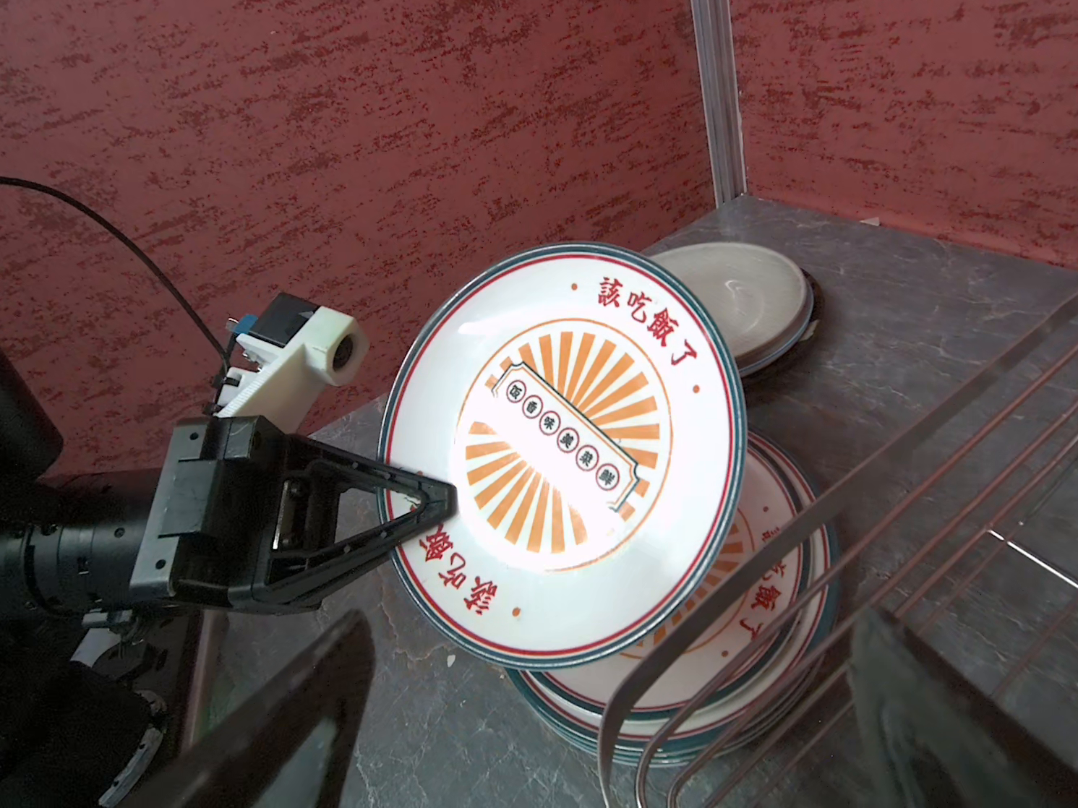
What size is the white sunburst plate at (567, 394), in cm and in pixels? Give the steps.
Actual size ≈ 17.5 cm
Opposite edges: (532, 251), (598, 658)
Apparent size = √((598 − 532)² + (658 − 251)²) = 412 px
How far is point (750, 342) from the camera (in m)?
0.394
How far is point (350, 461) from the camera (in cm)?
23.2
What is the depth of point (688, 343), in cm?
21.3
